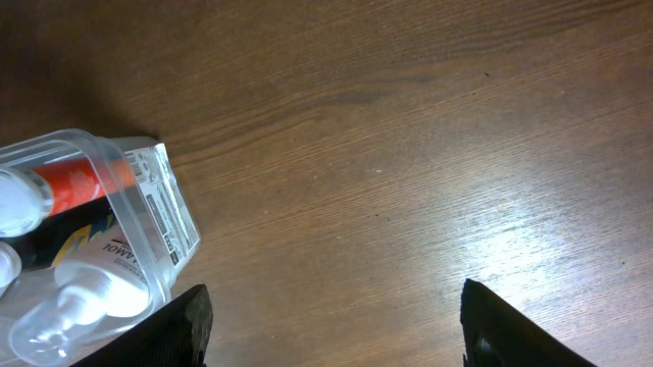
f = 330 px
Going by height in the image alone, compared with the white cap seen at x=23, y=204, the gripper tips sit lower.
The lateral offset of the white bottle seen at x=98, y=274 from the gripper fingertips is 143 mm to the left.
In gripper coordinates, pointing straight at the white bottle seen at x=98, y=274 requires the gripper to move down.
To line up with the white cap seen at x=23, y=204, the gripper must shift left.
